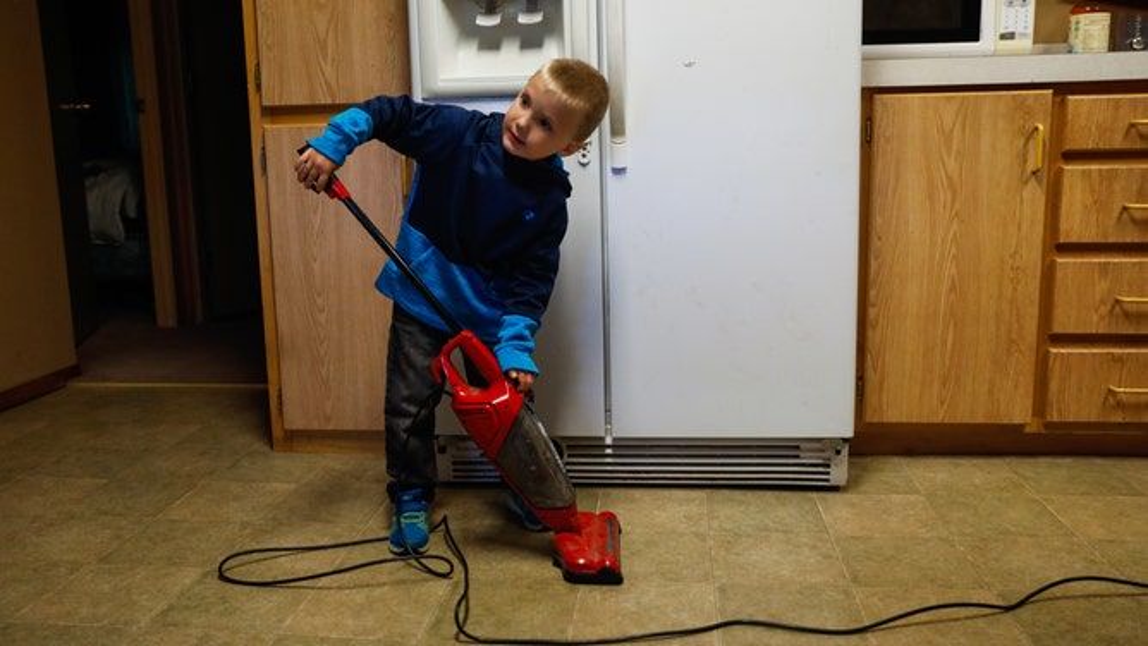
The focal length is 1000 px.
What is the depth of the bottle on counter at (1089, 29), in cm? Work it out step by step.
Endpoints: (1089, 5), (1089, 52)
True size ≈ 10.8 cm
Size in the image = 52 - 5 = 47 px
Distance from the camera = focal length · true size / size in the image = 1000 · 10.8 / 47 = 229.8 cm
